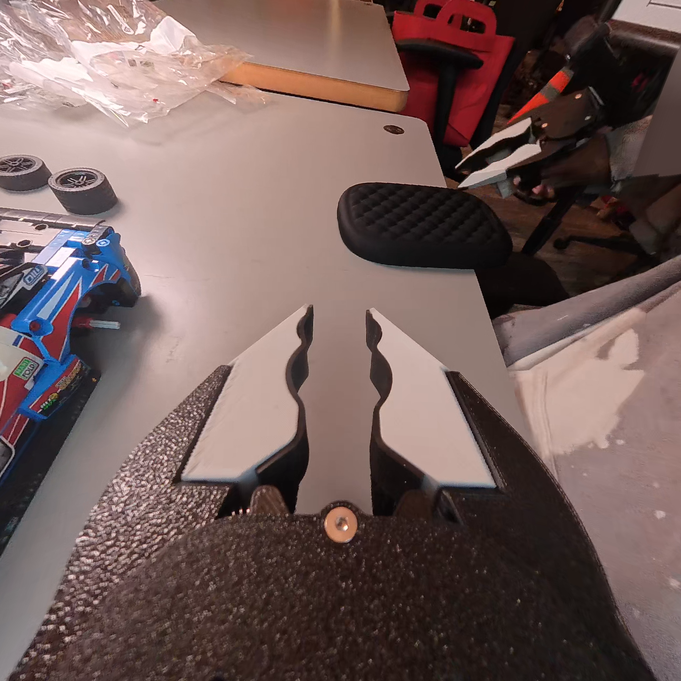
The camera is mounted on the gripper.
| the surface at column 679, row 392 vs the surface at column 213, row 229 farther | The surface at column 213, row 229 |
| the surface at column 405, row 176 camera depth | 15.1 in |
| the surface at column 74, row 408 range from camera | 6.4 in |
| depth to the surface at column 303, row 413 | 3.1 in |
| viewer distance to the surface at column 328, row 254 | 10.8 in |
| the surface at column 477, row 270 depth (from camera) | 12.5 in |
| point-to-point distance the surface at column 477, row 270–the surface at column 74, row 408 | 14.2 in |
